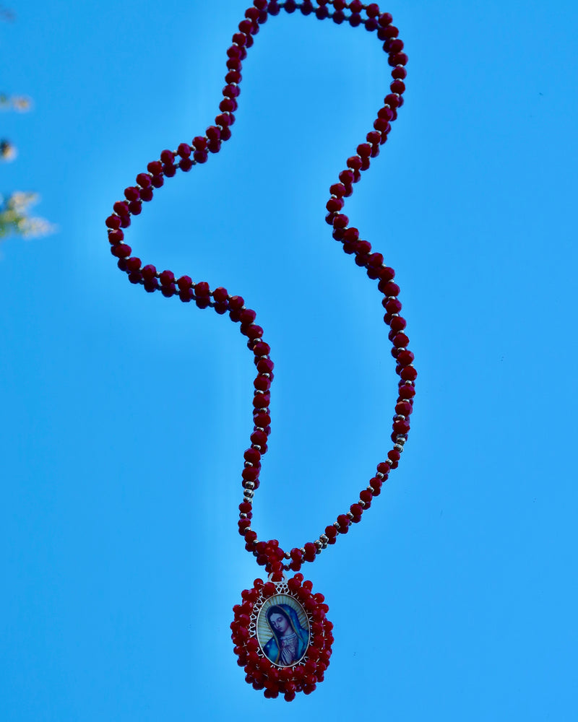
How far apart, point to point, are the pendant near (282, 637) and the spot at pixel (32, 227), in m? 0.188 m
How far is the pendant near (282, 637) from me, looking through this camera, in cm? 46.8 cm
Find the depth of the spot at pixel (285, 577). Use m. 0.479 m
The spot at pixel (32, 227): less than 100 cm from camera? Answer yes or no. Yes
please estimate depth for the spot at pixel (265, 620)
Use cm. 47.0 cm
